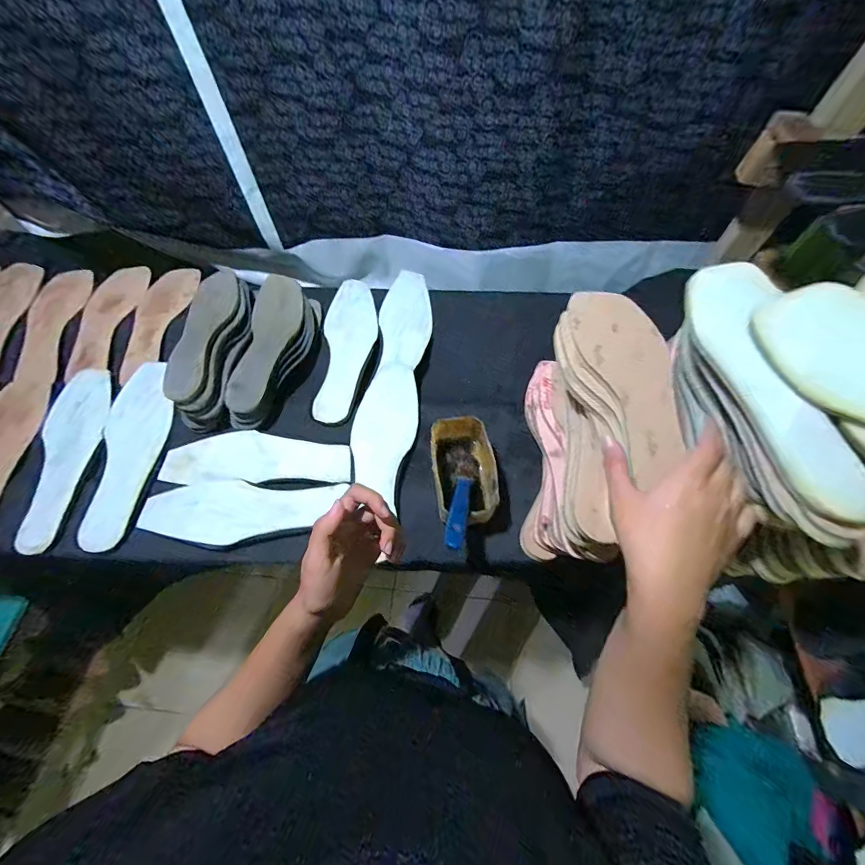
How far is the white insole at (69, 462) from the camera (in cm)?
52.1
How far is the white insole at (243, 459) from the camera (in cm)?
50.4
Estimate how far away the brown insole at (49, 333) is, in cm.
60.8
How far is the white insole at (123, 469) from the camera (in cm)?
51.7
